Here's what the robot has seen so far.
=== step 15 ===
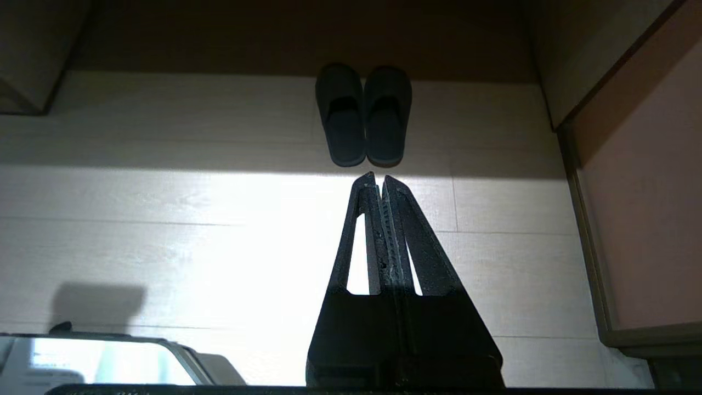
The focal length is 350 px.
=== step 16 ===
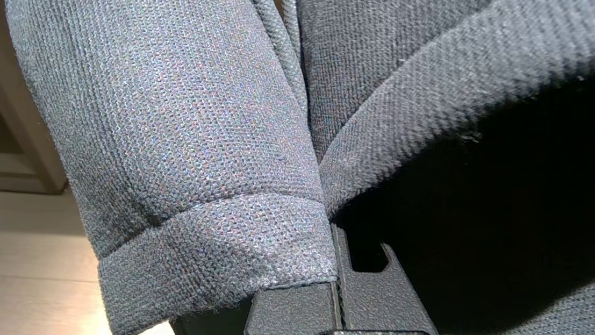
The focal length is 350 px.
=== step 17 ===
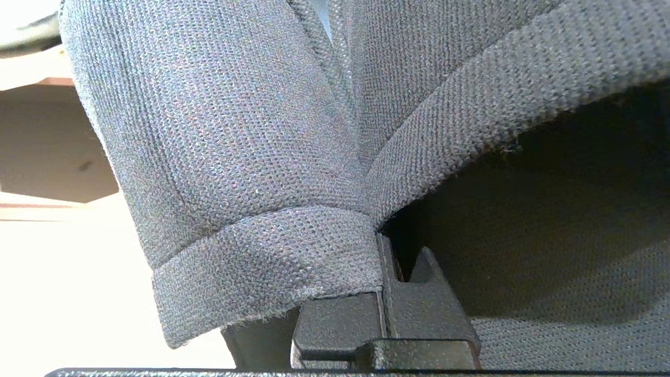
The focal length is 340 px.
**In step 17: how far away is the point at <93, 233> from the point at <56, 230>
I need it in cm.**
10

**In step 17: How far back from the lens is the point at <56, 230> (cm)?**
89

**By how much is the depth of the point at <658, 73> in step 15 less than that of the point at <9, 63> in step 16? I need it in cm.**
18

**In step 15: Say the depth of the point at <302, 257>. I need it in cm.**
69

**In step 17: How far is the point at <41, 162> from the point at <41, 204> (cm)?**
16

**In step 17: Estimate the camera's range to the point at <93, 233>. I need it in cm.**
89

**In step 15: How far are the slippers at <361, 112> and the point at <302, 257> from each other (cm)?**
35

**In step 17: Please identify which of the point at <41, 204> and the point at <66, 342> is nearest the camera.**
point at <66, 342>

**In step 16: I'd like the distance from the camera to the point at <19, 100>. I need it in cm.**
76

